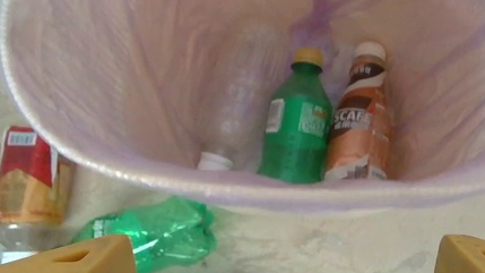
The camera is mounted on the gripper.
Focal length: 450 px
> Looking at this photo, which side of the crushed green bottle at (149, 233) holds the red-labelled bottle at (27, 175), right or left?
left
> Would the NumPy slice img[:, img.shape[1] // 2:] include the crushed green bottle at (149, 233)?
no
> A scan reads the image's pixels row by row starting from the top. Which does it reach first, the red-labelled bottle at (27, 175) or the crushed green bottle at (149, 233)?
the red-labelled bottle
